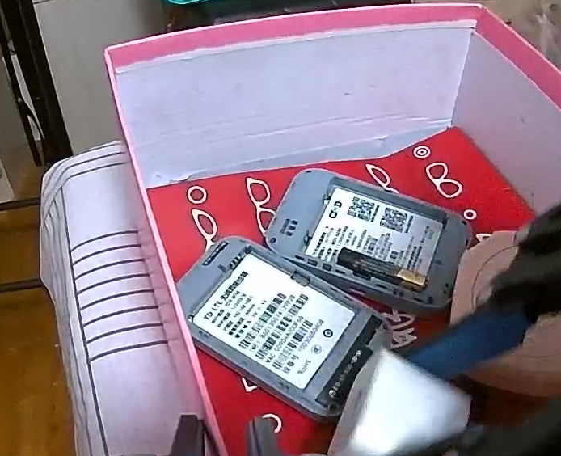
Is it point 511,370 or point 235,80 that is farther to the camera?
point 235,80

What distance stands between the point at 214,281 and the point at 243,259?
1.8 centimetres

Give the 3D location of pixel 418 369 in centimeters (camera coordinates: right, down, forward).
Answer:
(5.0, 5.0, 20.9)

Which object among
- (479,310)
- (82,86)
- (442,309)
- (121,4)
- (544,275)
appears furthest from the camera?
(82,86)

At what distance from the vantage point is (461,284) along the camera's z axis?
10.02 inches

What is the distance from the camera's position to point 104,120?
41.93 inches

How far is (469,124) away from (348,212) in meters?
0.102

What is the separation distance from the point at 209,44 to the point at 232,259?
0.336 ft

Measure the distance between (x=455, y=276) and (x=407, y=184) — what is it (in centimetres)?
7.3

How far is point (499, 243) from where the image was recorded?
10.40 inches

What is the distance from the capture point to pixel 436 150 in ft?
1.135

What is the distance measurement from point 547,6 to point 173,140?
44.79 inches

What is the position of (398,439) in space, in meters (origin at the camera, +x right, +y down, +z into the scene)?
(0.040, 0.068, 0.187)

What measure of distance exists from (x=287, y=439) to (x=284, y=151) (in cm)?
15.9

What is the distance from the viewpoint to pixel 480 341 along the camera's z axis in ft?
0.655

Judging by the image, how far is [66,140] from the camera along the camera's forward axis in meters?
1.099

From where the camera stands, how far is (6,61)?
3.780 ft

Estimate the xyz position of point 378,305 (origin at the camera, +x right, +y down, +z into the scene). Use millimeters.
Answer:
(46, 36, 281)

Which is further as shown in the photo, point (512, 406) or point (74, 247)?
point (74, 247)

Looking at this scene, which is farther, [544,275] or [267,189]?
[267,189]

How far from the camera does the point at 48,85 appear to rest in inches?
39.52

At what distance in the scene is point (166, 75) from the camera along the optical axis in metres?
0.278

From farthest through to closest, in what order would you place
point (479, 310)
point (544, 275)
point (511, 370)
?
1. point (511, 370)
2. point (479, 310)
3. point (544, 275)
